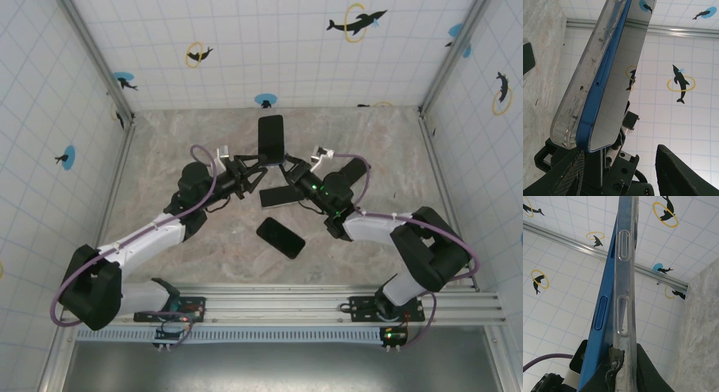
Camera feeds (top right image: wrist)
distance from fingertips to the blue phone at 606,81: 4.4 cm
